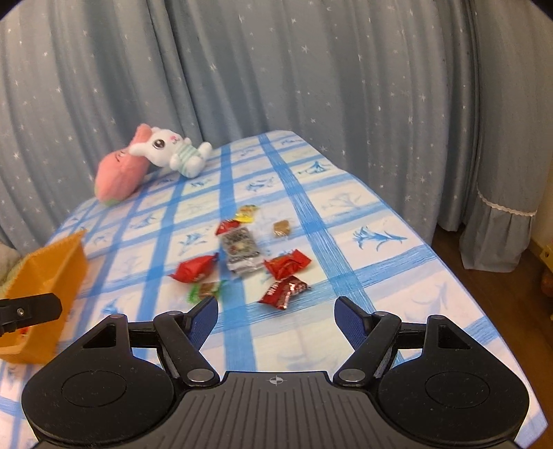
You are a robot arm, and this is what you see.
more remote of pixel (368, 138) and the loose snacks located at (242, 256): pixel (368, 138)
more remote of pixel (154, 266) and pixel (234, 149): pixel (234, 149)
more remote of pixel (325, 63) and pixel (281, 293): pixel (325, 63)
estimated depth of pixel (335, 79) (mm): 745
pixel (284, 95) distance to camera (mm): 791
